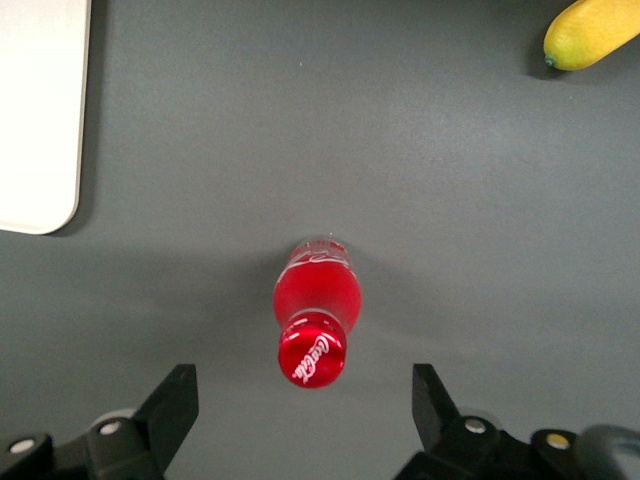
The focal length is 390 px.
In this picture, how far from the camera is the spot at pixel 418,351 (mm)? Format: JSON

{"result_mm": 347}

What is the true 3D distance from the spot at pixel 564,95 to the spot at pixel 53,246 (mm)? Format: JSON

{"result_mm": 450}

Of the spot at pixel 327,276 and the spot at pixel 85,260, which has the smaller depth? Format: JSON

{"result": "spot at pixel 327,276"}

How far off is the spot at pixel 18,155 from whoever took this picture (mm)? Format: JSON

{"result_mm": 314}

